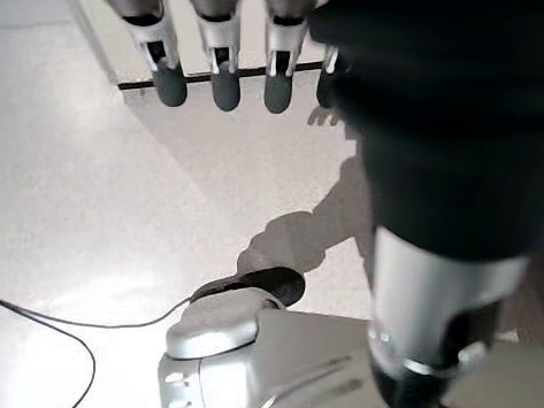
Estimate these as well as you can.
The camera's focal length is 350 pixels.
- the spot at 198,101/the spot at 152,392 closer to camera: spot at 152,392
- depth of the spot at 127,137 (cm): 66.4
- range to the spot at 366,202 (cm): 69.6
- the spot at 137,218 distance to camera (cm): 62.4
